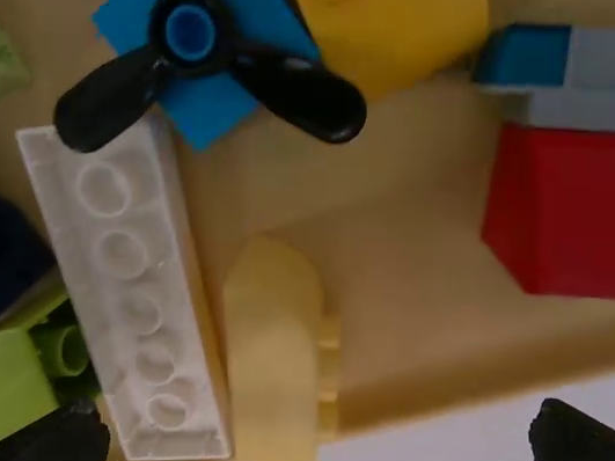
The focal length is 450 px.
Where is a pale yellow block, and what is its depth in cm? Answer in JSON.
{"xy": [273, 297], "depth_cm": 9.5}
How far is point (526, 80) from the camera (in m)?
0.089
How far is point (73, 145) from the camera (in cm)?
8.9
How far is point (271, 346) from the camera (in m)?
0.097
